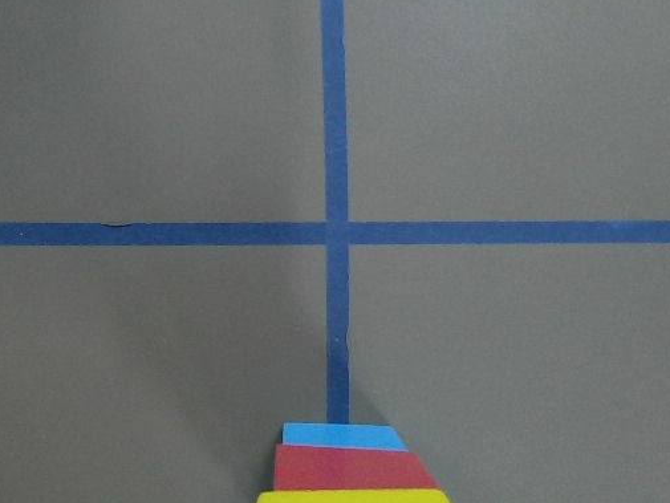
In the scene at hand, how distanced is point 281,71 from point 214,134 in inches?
1.61

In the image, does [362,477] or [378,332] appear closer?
[362,477]

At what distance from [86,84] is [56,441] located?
6.20 inches

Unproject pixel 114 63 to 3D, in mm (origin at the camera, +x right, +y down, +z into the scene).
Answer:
(-96, -82, 267)

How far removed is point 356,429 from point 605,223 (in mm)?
144

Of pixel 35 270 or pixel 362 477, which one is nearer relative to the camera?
pixel 362 477

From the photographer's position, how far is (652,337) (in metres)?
0.28

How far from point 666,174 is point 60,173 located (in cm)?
27.0

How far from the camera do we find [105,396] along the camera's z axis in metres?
0.27

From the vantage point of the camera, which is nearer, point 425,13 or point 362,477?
point 362,477

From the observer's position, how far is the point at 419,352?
10.85 inches

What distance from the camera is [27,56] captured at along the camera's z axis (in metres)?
0.27

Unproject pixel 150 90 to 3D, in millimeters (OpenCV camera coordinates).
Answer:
(-81, -70, 268)

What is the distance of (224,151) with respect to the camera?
0.27 metres

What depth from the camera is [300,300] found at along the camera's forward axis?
0.27 meters

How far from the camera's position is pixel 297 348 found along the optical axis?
0.27 meters

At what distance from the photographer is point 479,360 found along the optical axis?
27.7 cm

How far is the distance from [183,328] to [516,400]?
0.15 m

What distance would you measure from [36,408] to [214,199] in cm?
12.1

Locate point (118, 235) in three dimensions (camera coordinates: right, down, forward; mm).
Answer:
(-95, -7, 267)

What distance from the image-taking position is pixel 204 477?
0.884 ft
